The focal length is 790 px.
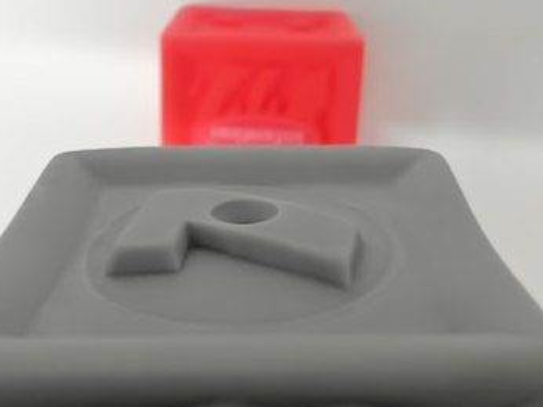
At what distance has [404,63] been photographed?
259mm

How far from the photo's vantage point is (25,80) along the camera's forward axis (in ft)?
0.86

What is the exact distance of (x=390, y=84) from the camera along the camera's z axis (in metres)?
0.26

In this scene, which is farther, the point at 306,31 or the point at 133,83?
the point at 133,83

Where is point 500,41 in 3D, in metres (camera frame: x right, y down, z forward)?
(0.075, -0.053, 0.256)

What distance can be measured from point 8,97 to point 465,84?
153mm

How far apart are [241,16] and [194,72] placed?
41 millimetres

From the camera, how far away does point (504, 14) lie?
0.830ft

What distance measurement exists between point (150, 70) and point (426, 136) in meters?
0.10

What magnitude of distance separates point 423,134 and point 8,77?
5.54 inches

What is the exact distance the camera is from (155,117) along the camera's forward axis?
266mm

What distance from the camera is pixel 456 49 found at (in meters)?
0.26

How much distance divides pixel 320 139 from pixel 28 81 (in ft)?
0.35

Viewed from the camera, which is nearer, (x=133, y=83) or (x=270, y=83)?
(x=270, y=83)

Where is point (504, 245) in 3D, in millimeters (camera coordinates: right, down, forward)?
(82, 15, 282)

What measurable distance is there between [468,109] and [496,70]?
0.02 m

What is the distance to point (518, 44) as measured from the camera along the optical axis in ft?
0.84

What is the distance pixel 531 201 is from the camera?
276mm

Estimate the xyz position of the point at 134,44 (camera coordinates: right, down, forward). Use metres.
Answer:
(-0.045, -0.052, 0.257)

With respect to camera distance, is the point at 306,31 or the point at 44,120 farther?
the point at 44,120

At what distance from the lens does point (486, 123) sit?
0.27 metres
